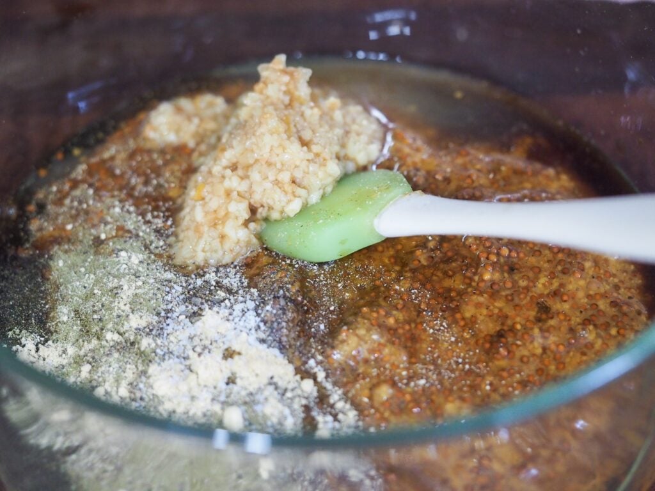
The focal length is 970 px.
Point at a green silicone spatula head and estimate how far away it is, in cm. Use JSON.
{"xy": [337, 218], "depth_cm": 25.2}
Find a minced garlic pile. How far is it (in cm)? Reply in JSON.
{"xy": [269, 163], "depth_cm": 25.2}
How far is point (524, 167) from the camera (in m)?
0.291
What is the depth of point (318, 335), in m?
0.241
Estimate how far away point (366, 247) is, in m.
0.261
